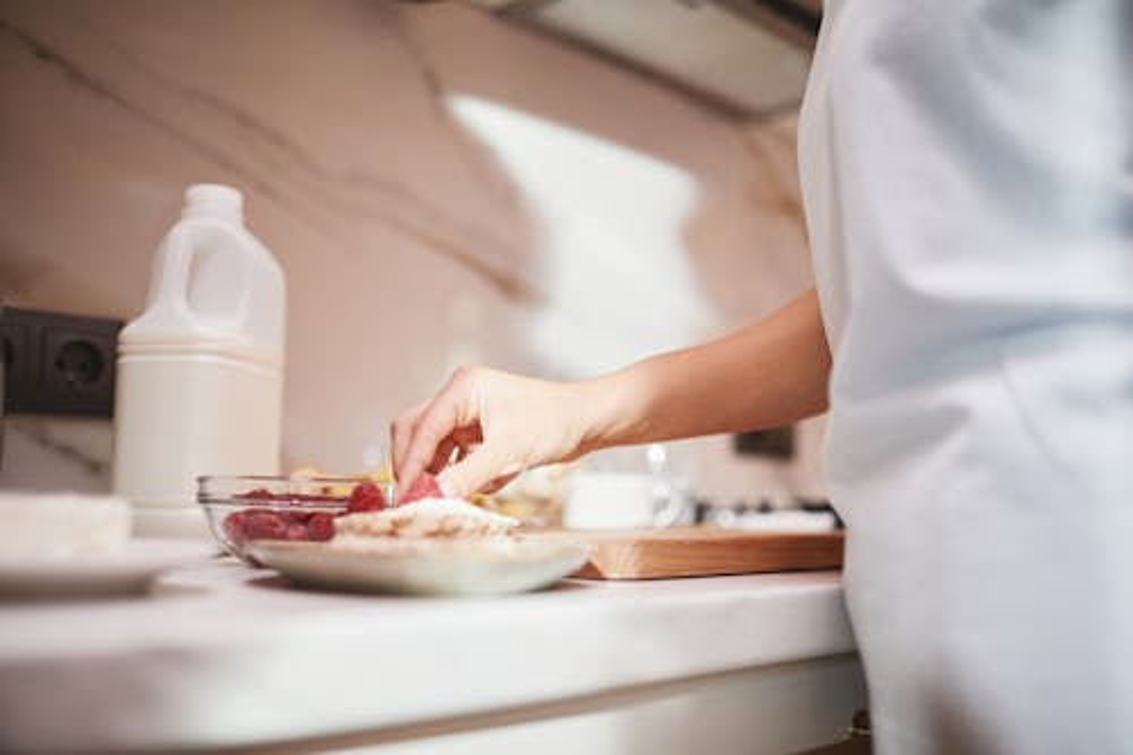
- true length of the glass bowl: 123mm
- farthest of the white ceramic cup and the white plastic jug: the white ceramic cup
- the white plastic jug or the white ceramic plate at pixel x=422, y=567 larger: the white plastic jug
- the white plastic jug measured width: 130mm
